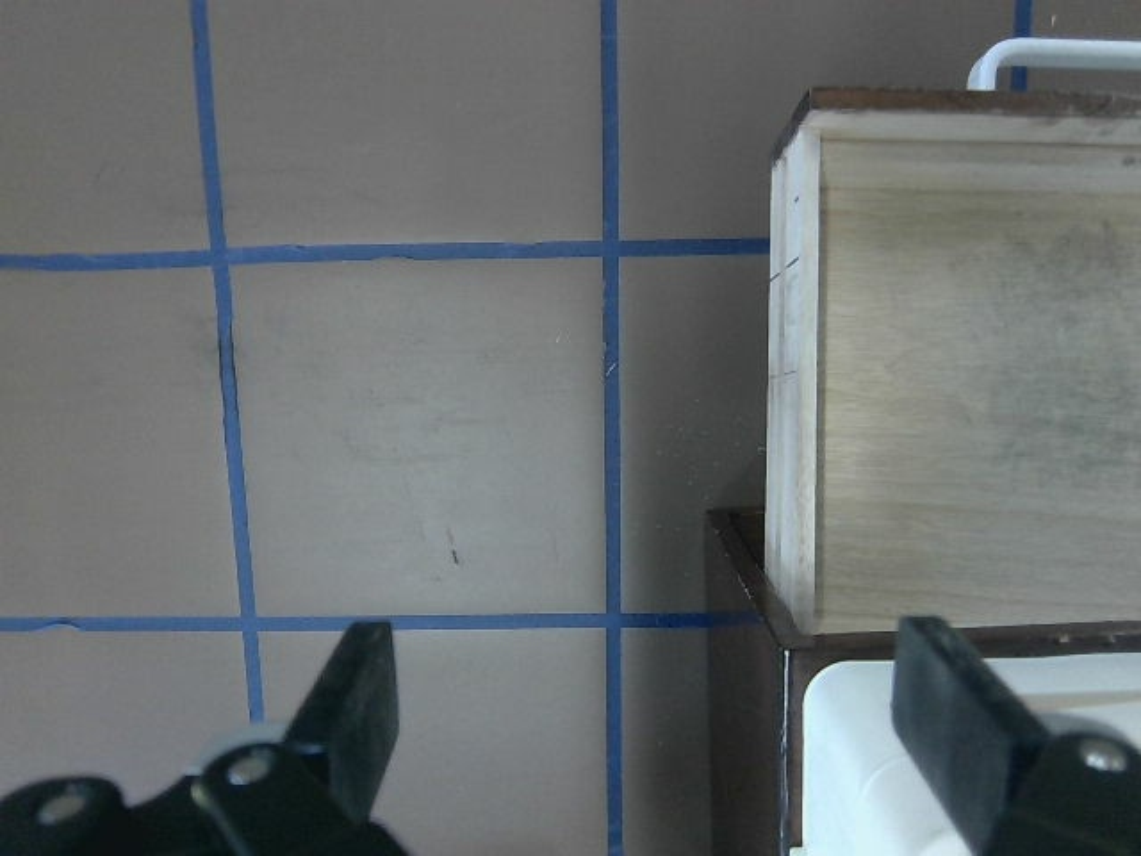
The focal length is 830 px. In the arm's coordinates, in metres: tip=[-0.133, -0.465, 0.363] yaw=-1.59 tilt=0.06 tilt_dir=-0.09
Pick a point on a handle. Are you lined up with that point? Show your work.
Handle: pixel (1091, 54)
Spot straight below the gripper: (614, 403)
Offset right in the image: about 0.210 m
Offset up in the image: about 0.166 m
Image right, in the arm's axes = (cos(yaw), sin(yaw)) = (cos(-1.59), sin(-1.59)) = (-0.019, -1.000)
Image up, in the arm's axes = (-sin(yaw), cos(yaw)) = (1.000, -0.019)
Move = offset right * image right + offset up * image up = 0.210 * (-0.019, -1.000) + 0.166 * (1.000, -0.019) = (0.162, -0.213) m
Target = tip + move = (-0.133, -0.465) + (0.162, -0.213) = (0.029, -0.678) m
Length of the move = sqrt(0.162^2 + (-0.213)^2) = 0.268 m
Lined up (within 0.02 m)? 0.268 >= 0.02, so no
